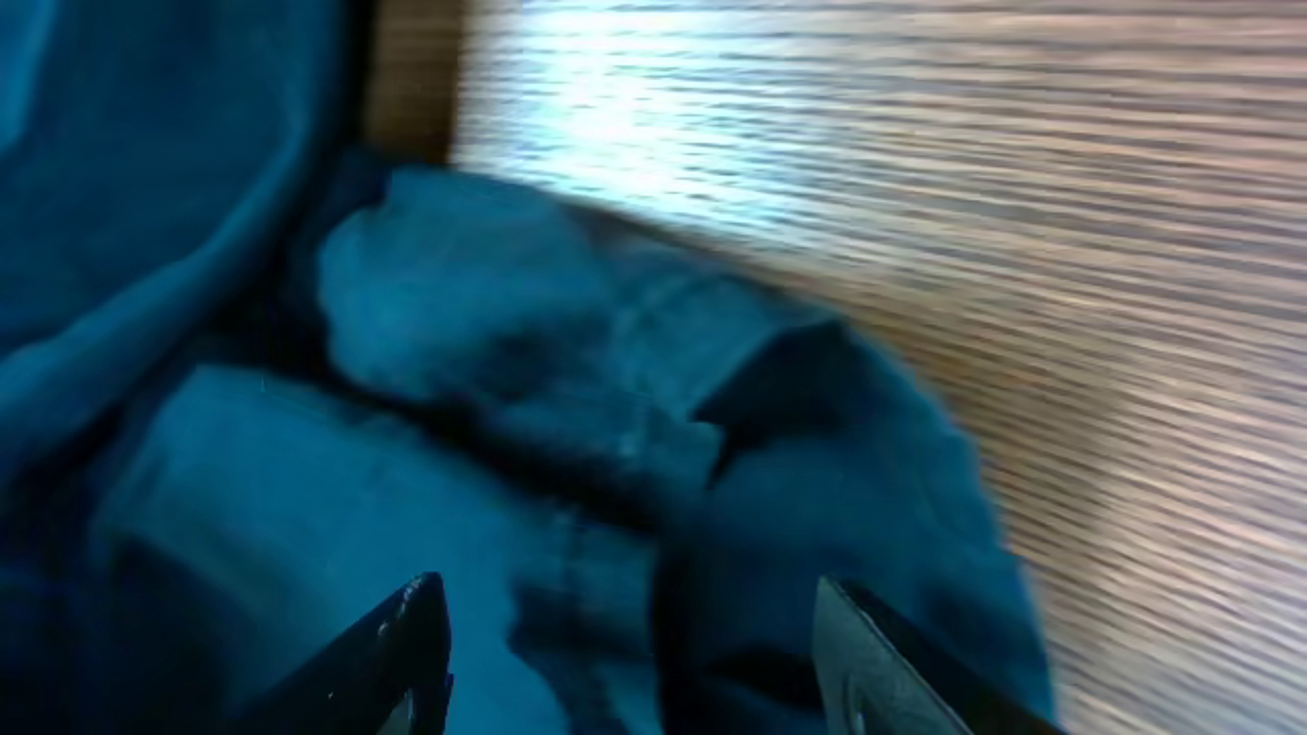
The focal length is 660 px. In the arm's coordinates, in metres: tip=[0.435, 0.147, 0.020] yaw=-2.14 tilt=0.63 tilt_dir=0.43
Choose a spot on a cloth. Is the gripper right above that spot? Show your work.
Cloth: at (446, 384)
Where the gripper would land: (723, 551)
Gap right in the image: about -0.054 m
Gap up in the image: about 0.026 m
Image right, in the arm's axes = (cos(yaw), sin(yaw)) = (cos(-2.14), sin(-2.14)) = (-0.539, -0.842)
Image up, in the arm's axes = (-sin(yaw), cos(yaw)) = (0.842, -0.539)
Move = gap right * image right + gap up * image up = -0.054 * (-0.539, -0.842) + 0.026 * (0.842, -0.539) = (0.051, 0.031) m
New position = tip + move = (0.435, 0.147) + (0.051, 0.031) = (0.486, 0.178) m
Distance to move = sqrt(0.051^2 + 0.031^2) = 0.060 m
Lined up (within 0.02 m)? 0.060 >= 0.02, so no
